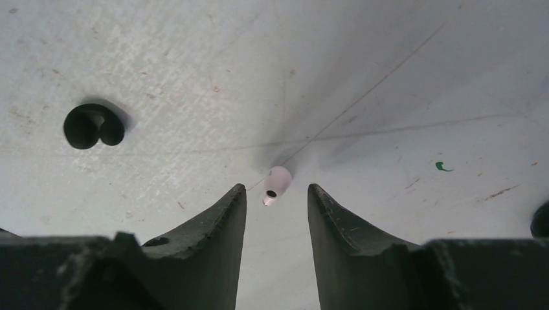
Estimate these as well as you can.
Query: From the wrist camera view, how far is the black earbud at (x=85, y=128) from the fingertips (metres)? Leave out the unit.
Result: 0.100
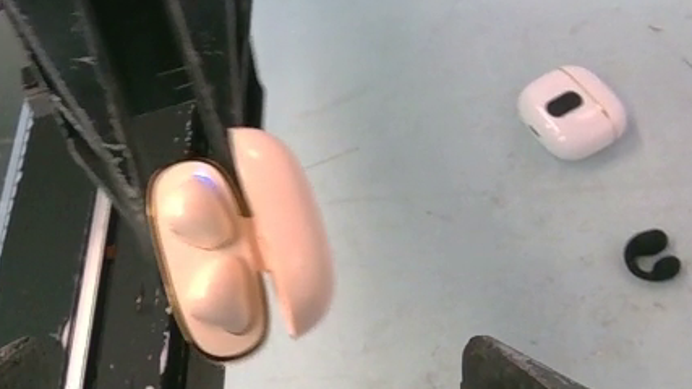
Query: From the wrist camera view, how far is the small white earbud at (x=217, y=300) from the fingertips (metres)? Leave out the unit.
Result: 0.019
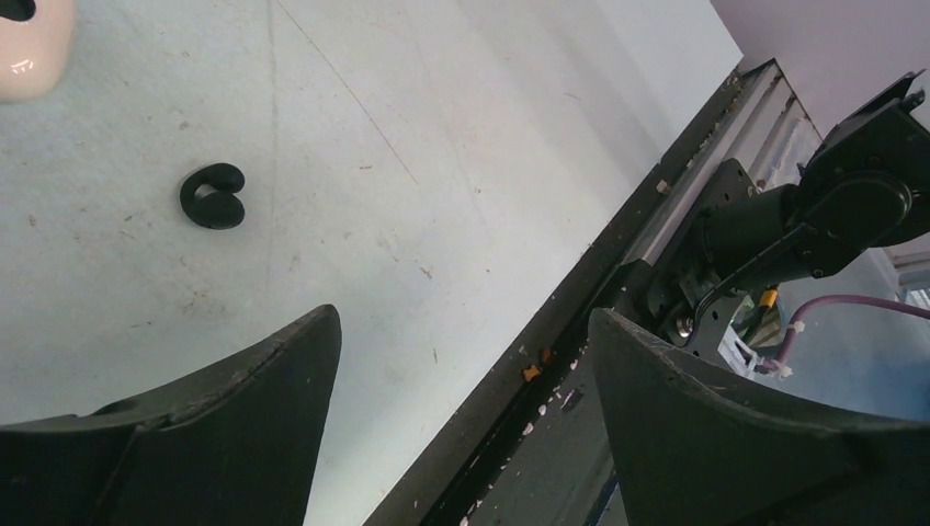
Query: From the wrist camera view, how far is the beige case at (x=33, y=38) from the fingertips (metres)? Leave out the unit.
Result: 0.165
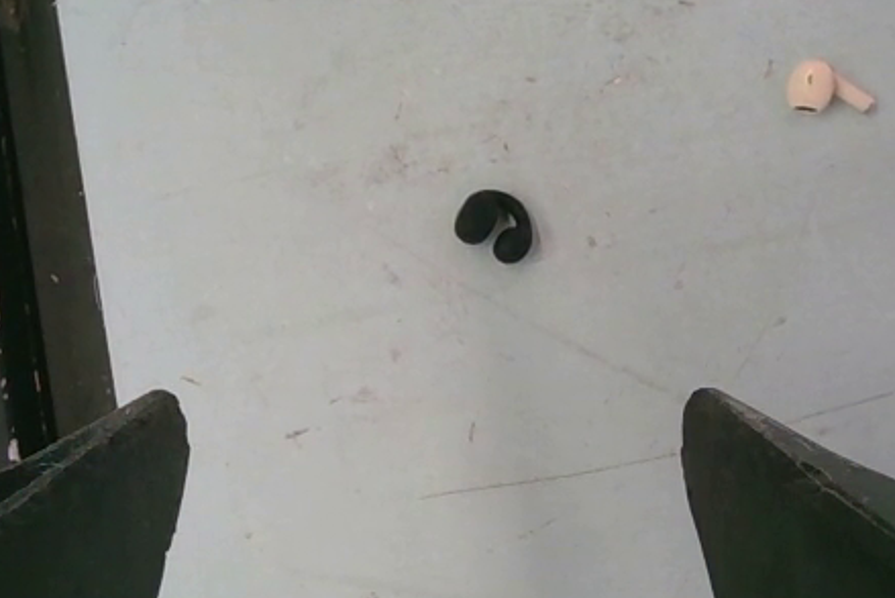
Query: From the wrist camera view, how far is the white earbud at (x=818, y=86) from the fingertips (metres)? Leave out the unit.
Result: 0.218
